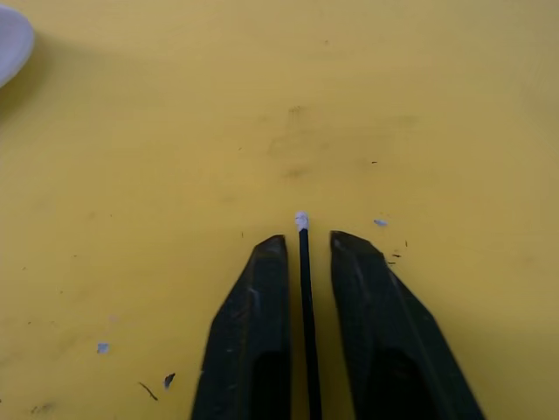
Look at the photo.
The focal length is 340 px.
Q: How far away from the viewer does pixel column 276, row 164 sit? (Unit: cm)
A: 12.7 cm
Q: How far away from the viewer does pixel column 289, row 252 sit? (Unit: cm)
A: 10.3 cm
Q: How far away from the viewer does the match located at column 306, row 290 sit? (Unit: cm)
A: 9.2 cm
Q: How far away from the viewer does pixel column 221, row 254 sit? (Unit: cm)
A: 10.6 cm
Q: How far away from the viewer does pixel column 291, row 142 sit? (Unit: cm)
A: 13.3 cm
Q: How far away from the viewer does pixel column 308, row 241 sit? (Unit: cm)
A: 10.6 cm
